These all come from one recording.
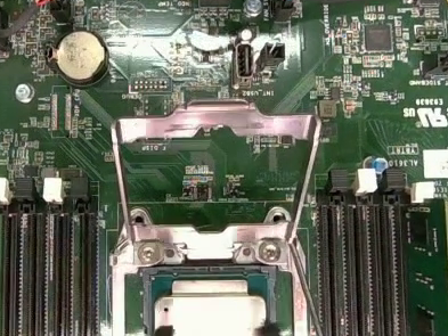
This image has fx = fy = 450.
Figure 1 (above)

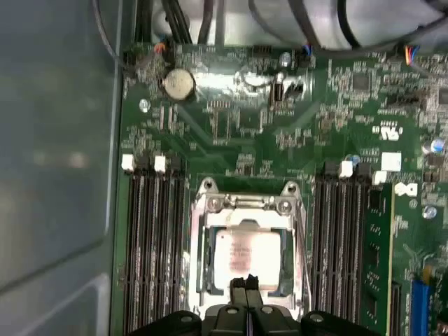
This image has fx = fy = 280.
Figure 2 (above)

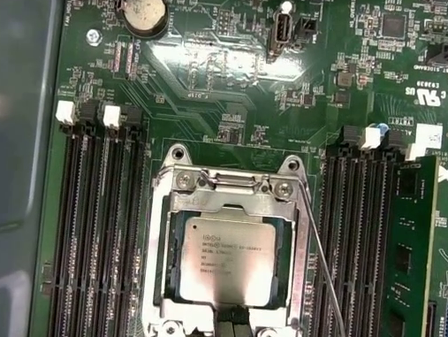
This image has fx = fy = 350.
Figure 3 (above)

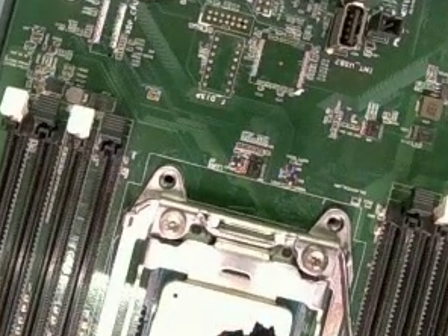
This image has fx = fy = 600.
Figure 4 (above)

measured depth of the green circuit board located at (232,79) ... 19.3 cm
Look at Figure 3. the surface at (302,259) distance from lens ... 16.9 cm
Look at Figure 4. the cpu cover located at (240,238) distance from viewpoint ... 19.1 cm
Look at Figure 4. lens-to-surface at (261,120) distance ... 19.5 cm
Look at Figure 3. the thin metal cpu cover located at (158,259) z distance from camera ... 16.4 cm
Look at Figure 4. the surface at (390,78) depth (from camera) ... 19.6 cm
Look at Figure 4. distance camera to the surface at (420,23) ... 19.6 cm
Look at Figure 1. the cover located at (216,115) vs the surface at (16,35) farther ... the surface at (16,35)
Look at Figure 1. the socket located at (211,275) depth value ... 17.4 cm
